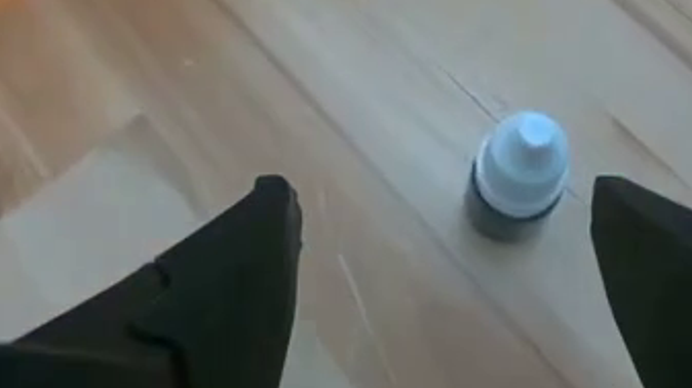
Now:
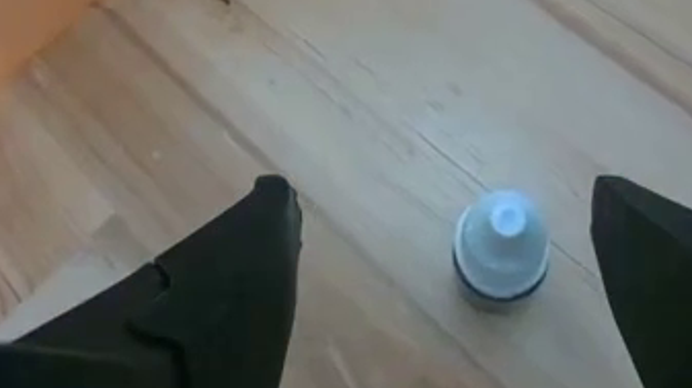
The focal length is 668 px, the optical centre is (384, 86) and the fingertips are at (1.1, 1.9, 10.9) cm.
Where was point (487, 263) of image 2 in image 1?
[509, 175]
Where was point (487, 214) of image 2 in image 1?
[515, 126]
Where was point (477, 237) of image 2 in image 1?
[504, 146]
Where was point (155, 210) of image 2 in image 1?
[181, 114]
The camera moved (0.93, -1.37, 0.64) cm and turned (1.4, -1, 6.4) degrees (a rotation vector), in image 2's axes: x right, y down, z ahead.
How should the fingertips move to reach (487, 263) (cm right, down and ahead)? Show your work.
In image 1: (509, 175)
Lens distortion: small
Without the rotation = (509, 175) rotated by (-1.4, 1, -6.4) degrees = (532, 177)
Shift in y = 177 − 263 = -86 px
Pixels from centre = 177 − 86 = 91 px
Depth = (focal length × move down − pixels from centre × move ahead) ÷ shift = (668 × (-1.37) − 91 × 0.64) ÷ (-86) = (-915.16 − 58.24) ÷ (-86) = -973.4 ÷ (-86) = 11.3 cm
Right of the camera = (x − centre x) × depth ÷ focal length = (487 − 384) × 11.3 ÷ 668 = 1.7 cm
Down from the camera = (y − centre y) × depth ÷ focal length = (263 − 86) × 11.3 ÷ 668 = 3.0 cm
From the fingertips = (right, down, depth) − fingertips = (1.7, 3.0, 11.3) − (1.1, 1.9, 10.9) = (0.6, 1.1, 0.4) cm
Between the fingers? maybe
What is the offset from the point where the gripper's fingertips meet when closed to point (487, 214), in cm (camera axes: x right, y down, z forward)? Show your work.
In image 1: (515, 126)
Lens distortion: small
Without the rotation = (515, 126) rotated by (-1.4, 1, -6.4) degrees = (532, 127)
Shift in y = 127 − 214 = -87 px
Pixels from centre = 127 − 86 = 41 px
Depth = (focal length × move down − pixels from centre × move ahead) ÷ shift = (668 × (-1.37) − 41 × 0.64) ÷ (-87) = (-915.16 − 26.24) ÷ (-87) = -941.4 ÷ (-87) = 10.8 cm
Right of the camera = (x − centre x) × depth ÷ focal length = (487 − 384) × 10.8 ÷ 668 = 1.7 cm
Down from the camera = (y − centre y) × depth ÷ focal length = (214 − 86) × 10.8 ÷ 668 = 2.1 cm
From the fingertips = (right, down, depth) − fingertips = (1.7, 2.1, 10.8) − (1.1, 1.9, 10.9) = (0.6, 0.2, -0.1) cm
Between the fingers? yes
